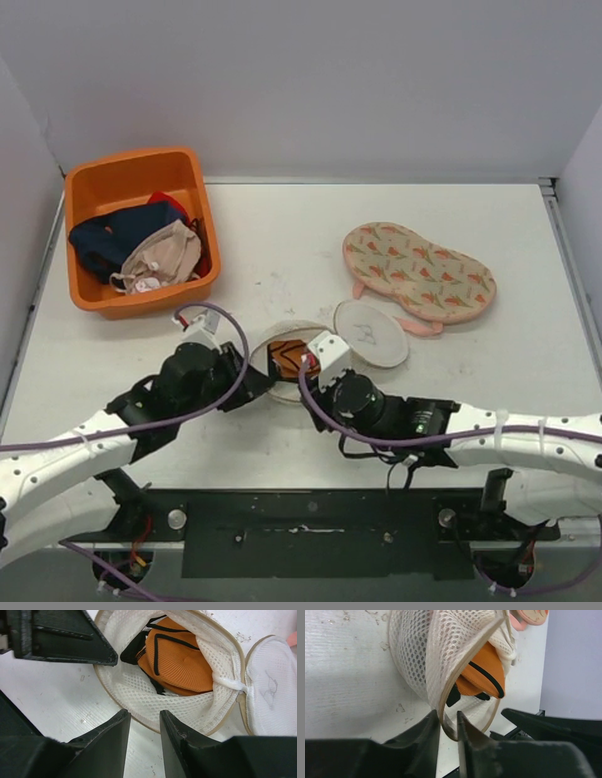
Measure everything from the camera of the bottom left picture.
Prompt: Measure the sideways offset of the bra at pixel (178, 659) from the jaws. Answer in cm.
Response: Approximately 4.1 centimeters right.

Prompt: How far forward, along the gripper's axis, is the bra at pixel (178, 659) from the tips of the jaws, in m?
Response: Still 0.069 meters.

